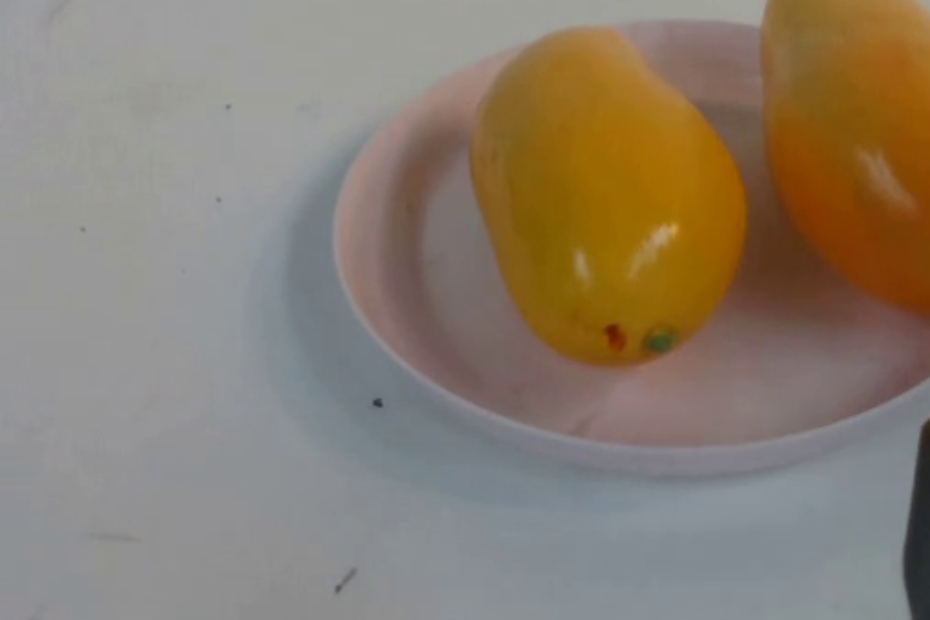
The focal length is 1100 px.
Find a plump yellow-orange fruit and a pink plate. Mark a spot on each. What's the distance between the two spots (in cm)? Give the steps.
Plump yellow-orange fruit: at (609, 186), depth ≈ 24.1 cm
Pink plate: at (800, 362), depth ≈ 27.9 cm
Gap across the image ≈ 6.4 cm
Depth gap = 27.9 − 24.1 = 3.8 cm
Total distance = √(gap across the image² + depth gap²) = √(6.4² + 3.8²) = 7.4 cm
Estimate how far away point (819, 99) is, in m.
0.269
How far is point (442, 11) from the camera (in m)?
0.426
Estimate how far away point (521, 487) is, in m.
0.257
